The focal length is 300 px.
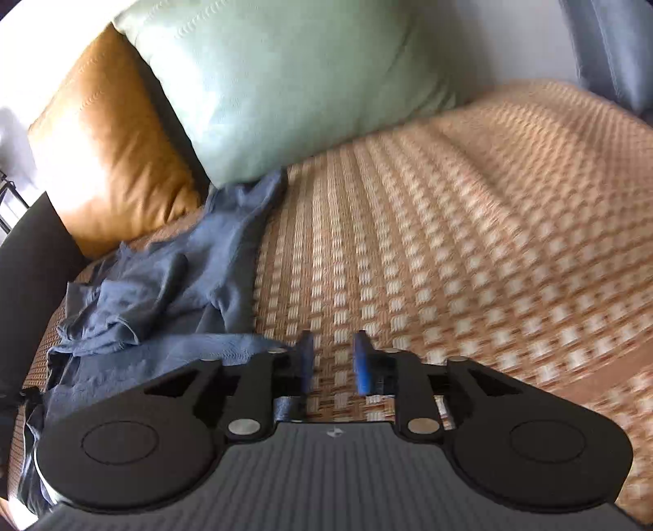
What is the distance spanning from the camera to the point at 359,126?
0.362 meters

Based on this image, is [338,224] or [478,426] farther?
[338,224]

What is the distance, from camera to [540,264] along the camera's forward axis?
15.3 cm

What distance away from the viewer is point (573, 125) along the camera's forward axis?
0.218m

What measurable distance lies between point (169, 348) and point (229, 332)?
7.7 centimetres

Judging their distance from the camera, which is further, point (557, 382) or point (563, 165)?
point (563, 165)

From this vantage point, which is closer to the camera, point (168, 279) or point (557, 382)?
point (557, 382)

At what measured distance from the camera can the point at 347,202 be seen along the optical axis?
0.269 metres

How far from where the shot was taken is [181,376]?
0.075 metres

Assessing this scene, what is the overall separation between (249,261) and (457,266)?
0.548 ft

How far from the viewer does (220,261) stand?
260 millimetres

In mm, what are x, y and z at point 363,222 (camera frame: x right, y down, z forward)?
(23, -40, 241)

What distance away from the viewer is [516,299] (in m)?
0.148

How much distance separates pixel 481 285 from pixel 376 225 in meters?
0.099

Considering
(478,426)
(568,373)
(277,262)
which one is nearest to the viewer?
(478,426)

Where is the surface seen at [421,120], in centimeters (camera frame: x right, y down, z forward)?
(11.2, -19.7, 34.8)

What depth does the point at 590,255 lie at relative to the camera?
0.454 ft

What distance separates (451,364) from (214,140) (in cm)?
41.2

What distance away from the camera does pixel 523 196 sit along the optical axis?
19.0cm

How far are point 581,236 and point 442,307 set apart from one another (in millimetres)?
109

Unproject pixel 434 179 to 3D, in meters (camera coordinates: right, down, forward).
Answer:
(0.085, -0.080, 0.245)

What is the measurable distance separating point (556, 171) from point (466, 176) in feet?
0.266

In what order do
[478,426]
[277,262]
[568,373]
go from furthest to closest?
1. [277,262]
2. [568,373]
3. [478,426]
